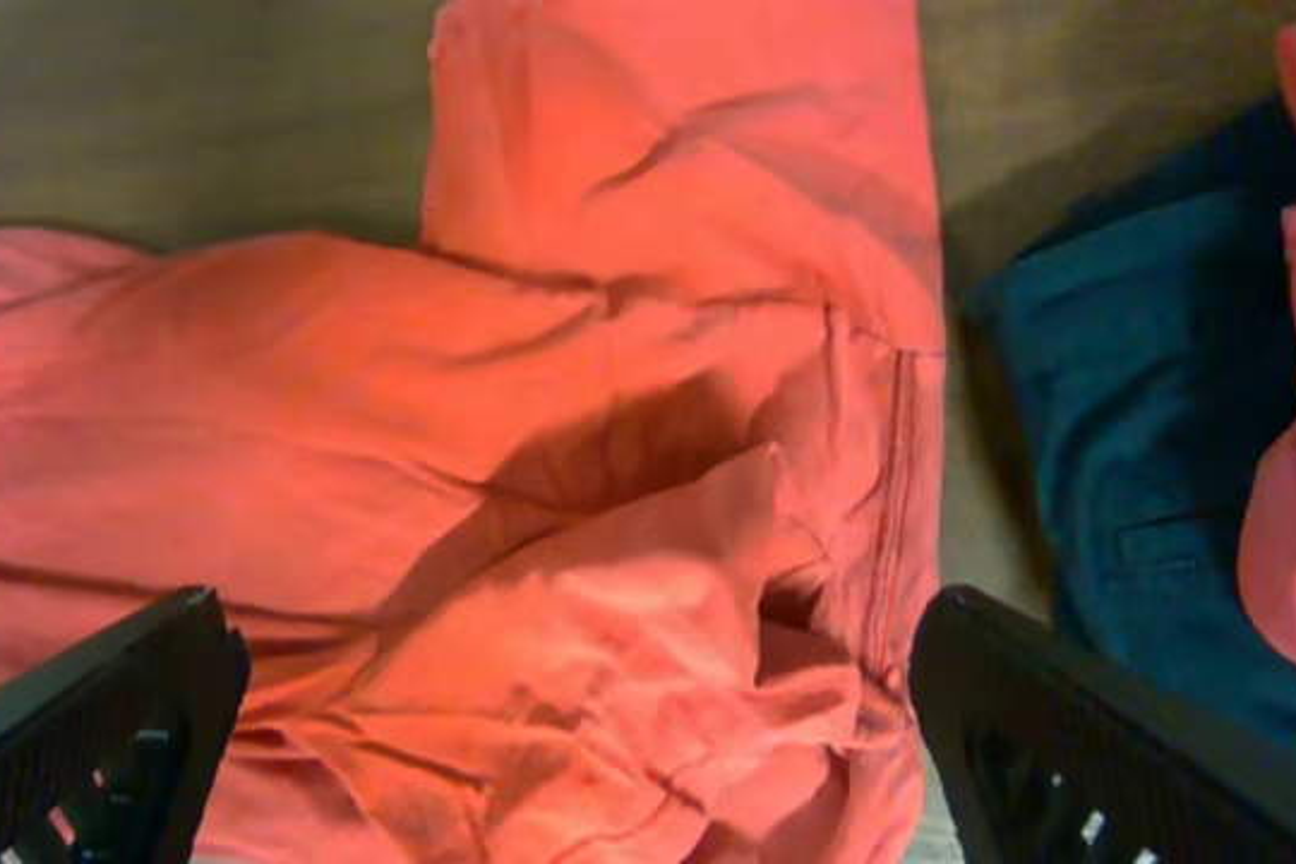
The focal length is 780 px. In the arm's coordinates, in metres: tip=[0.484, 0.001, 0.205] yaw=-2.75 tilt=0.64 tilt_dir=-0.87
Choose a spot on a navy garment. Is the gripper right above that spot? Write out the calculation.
Navy garment: pixel (1134, 315)
Where the gripper would land: (685, 626)
Error right in the picture: about 0.136 m
Error up in the picture: about 0.093 m
Picture right, in the arm's axes = (cos(yaw), sin(yaw)) = (cos(-2.75), sin(-2.75)) = (-0.924, -0.382)
Picture up, in the arm's axes = (-sin(yaw), cos(yaw)) = (0.382, -0.924)
Move = error right * picture right + error up * picture up = 0.136 * (-0.924, -0.382) + 0.093 * (0.382, -0.924) = (-0.090, -0.138) m
Goal = tip + move = (0.484, 0.001) + (-0.090, -0.138) = (0.394, -0.137) m
Distance to move = sqrt((-0.090)^2 + (-0.138)^2) = 0.165 m
Lined up (within 0.02 m)? 0.165 >= 0.02, so no
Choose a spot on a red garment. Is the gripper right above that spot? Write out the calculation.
Red garment: pixel (529, 459)
Where the gripper would land: (685, 626)
Error right in the picture: about -0.067 m
Error up in the picture: about 0.061 m
Picture right, in the arm's axes = (cos(yaw), sin(yaw)) = (cos(-2.75), sin(-2.75)) = (-0.924, -0.382)
Picture up, in the arm's axes = (-sin(yaw), cos(yaw)) = (0.382, -0.924)
Move = error right * picture right + error up * picture up = -0.067 * (-0.924, -0.382) + 0.061 * (0.382, -0.924) = (0.085, -0.031) m
Goal = tip + move = (0.484, 0.001) + (0.085, -0.031) = (0.569, -0.030) m
Distance to move = sqrt(0.085^2 + (-0.031)^2) = 0.090 m
Lined up (within 0.02 m)? 0.090 >= 0.02, so no
